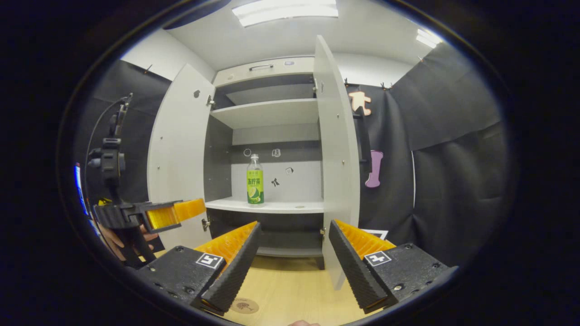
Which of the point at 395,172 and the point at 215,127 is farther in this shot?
the point at 395,172

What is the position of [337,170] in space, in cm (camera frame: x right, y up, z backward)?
(9.5, -0.9, -28.4)

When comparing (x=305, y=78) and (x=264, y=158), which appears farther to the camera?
(x=264, y=158)

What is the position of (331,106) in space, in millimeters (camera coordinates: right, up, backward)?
(91, 152, -289)

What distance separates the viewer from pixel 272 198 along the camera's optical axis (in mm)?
749

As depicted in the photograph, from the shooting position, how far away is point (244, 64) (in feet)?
1.753

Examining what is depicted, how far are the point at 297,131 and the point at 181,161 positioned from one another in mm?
579

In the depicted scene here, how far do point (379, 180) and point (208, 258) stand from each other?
1084 mm

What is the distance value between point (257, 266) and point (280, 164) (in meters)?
0.620

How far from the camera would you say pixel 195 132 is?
0.455m

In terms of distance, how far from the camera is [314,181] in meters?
0.732

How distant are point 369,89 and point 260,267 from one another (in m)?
1.648

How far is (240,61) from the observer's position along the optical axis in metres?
0.515

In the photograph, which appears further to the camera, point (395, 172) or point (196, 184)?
point (395, 172)

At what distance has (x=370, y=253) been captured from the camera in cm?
7.4

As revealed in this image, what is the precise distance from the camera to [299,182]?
740mm

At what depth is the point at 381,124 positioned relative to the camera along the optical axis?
0.919m

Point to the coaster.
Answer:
[244, 305]
